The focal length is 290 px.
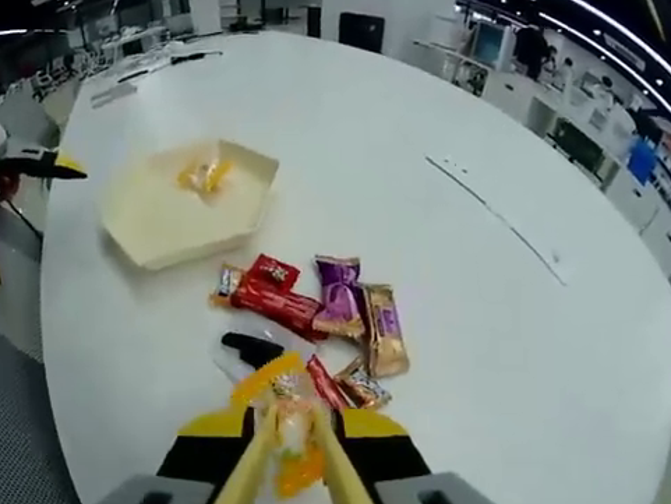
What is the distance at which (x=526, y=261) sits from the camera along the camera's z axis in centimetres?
33.4

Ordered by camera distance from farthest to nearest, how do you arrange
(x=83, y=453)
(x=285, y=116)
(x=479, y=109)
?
(x=479, y=109) → (x=285, y=116) → (x=83, y=453)

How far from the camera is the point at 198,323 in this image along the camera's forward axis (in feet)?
0.74

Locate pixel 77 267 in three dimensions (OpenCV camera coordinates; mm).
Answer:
(-291, 10, 240)

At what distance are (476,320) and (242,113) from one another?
51.3 cm

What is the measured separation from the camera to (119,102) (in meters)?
0.58

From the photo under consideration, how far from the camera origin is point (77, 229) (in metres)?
0.28

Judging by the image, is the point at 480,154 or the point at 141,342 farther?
the point at 480,154

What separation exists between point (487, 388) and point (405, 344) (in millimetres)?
92

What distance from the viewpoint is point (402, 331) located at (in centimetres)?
24.9

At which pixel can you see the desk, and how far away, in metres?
[523,150], 0.598 metres

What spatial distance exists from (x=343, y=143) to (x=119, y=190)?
1.098ft

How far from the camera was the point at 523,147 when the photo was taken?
0.61m

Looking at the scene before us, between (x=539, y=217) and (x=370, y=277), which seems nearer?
(x=370, y=277)

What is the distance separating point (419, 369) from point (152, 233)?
302mm

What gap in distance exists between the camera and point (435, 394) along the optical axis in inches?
8.40

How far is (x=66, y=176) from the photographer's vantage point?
0.773 ft

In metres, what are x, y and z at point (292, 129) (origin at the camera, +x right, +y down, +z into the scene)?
(-0.067, -0.209, 0.465)
